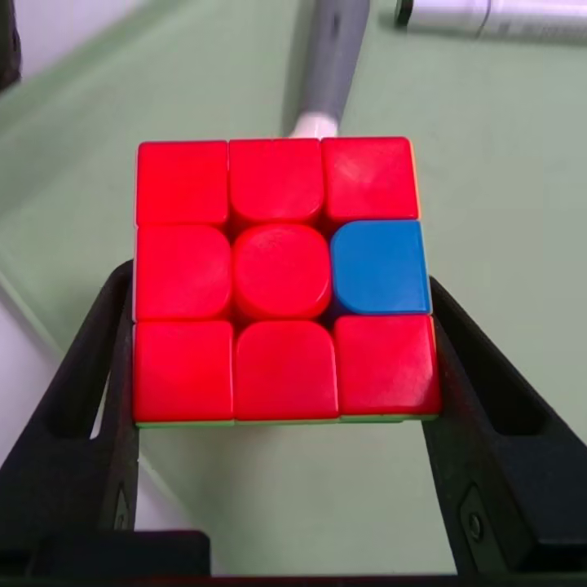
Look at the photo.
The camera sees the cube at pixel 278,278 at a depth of 11 cm.
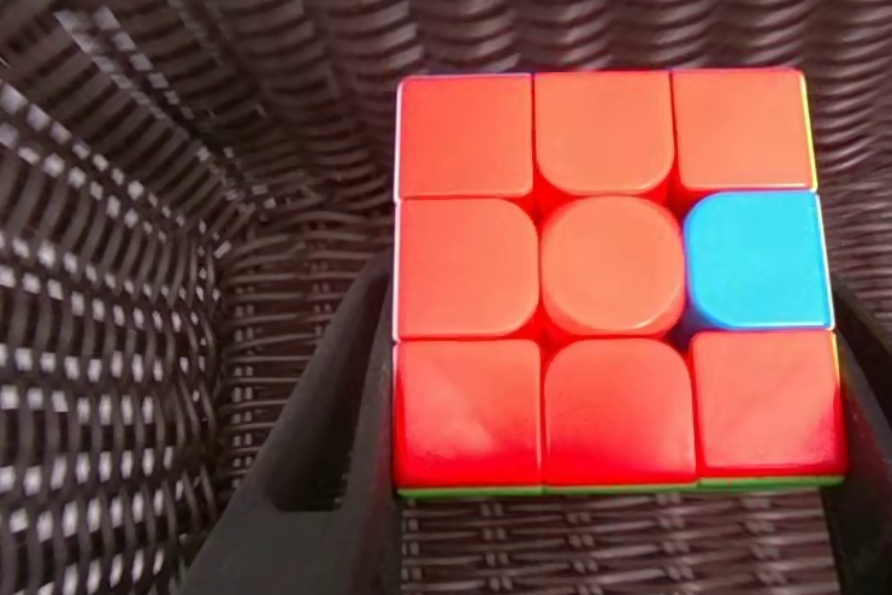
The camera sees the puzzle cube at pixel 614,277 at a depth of 11 cm.
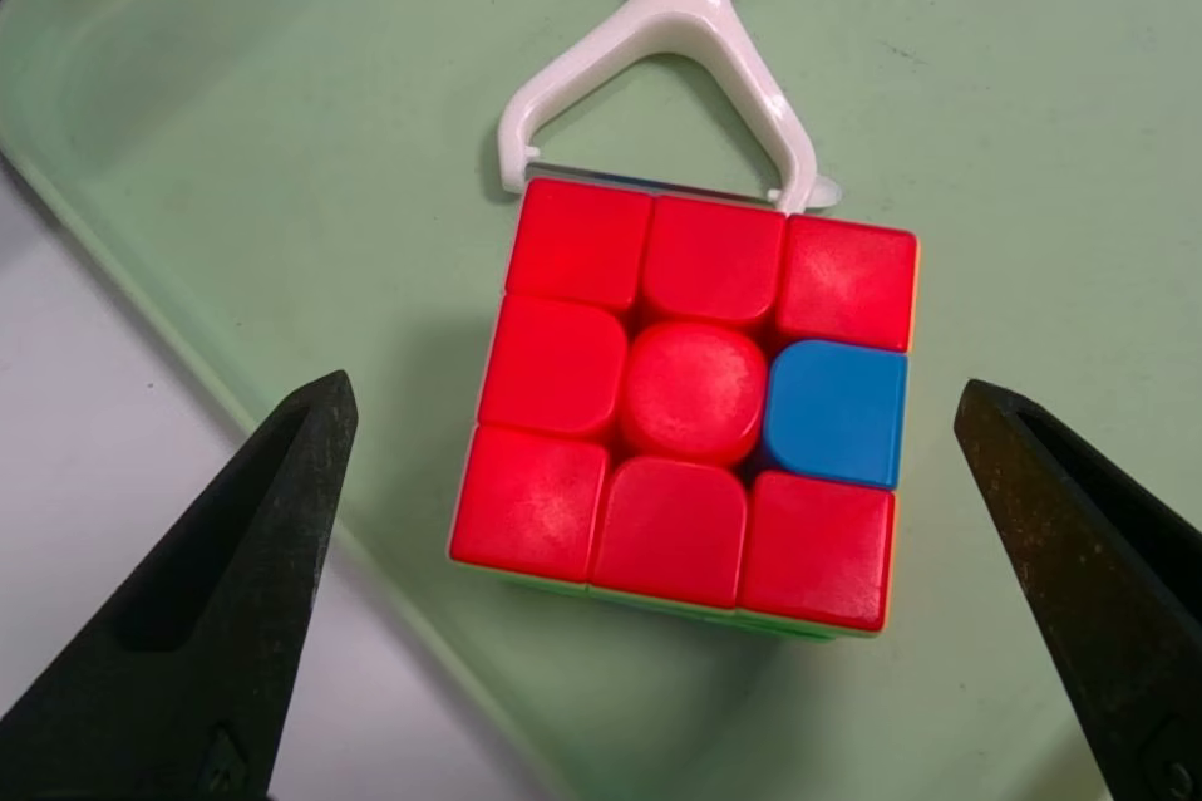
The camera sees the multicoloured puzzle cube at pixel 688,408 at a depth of 10 cm.
